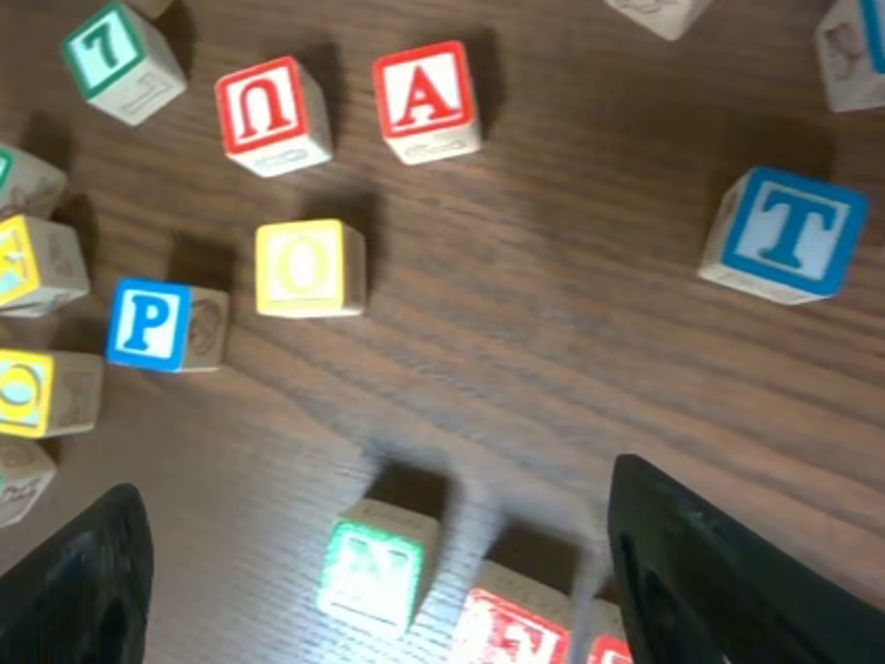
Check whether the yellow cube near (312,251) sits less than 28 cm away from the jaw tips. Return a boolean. True
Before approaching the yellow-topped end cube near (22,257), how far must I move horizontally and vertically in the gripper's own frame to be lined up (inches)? 5.0 in to the left and 1.0 in down
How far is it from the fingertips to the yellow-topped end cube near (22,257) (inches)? 8.2 in
